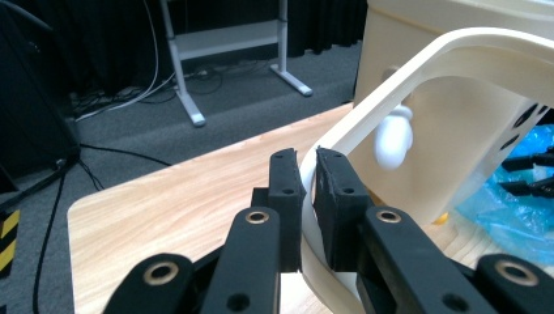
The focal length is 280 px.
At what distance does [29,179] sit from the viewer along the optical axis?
1274 millimetres

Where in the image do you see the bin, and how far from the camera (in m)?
(450, 131), 0.248 m

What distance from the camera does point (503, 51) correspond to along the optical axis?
0.168m

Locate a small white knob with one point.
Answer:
(393, 138)

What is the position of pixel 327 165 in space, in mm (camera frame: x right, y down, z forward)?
(17, 2, 95)

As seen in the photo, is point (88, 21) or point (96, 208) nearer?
point (96, 208)

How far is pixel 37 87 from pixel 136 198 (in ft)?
3.387

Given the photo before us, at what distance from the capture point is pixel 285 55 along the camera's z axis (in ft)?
6.678

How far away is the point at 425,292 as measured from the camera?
48 millimetres

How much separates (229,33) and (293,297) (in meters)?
1.790

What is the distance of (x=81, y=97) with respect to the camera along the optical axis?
178.5 cm

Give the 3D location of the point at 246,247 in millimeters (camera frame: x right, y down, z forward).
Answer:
(-7, 19, 61)

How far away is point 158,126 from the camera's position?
1.626 metres

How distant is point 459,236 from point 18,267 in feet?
4.407

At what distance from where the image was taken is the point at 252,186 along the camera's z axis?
1.508 ft

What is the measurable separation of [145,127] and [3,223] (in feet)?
2.411

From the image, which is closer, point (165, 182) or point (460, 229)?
point (460, 229)

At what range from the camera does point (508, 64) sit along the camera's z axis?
17.0 cm

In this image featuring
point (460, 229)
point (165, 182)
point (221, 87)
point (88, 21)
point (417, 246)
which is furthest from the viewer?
point (221, 87)
